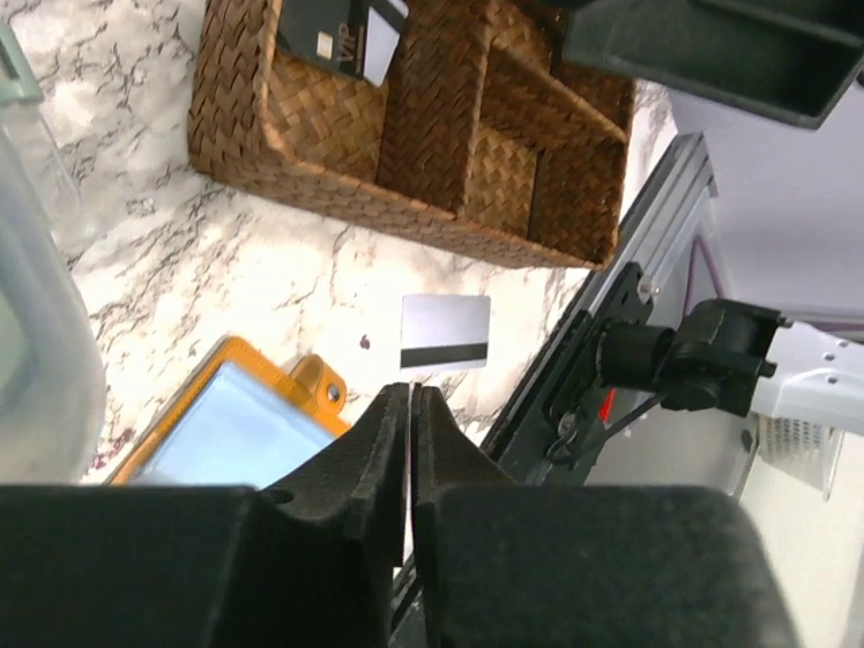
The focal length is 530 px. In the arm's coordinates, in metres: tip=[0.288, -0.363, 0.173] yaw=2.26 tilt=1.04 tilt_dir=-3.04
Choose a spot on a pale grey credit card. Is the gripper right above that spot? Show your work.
Pale grey credit card: pixel (446, 327)
Spot straight below the gripper: (212, 353)
Error right in the picture ≈ 0.164 m
Error up in the picture ≈ 0.004 m
Picture right, in the arm's axes = (cos(yaw), sin(yaw)) = (cos(2.26), sin(2.26)) = (-0.636, 0.772)
Picture up, in the arm's axes = (-sin(yaw), cos(yaw)) = (-0.772, -0.636)
Move = error right * picture right + error up * picture up = 0.164 * (-0.636, 0.772) + 0.004 * (-0.772, -0.636) = (-0.107, 0.124) m
Goal = tip + move = (0.288, -0.363) + (-0.107, 0.124) = (0.181, -0.239) m
Length of the move = sqrt((-0.107)^2 + 0.124^2) = 0.164 m
Lined up (within 0.02 m)? 0.164 >= 0.02, so no
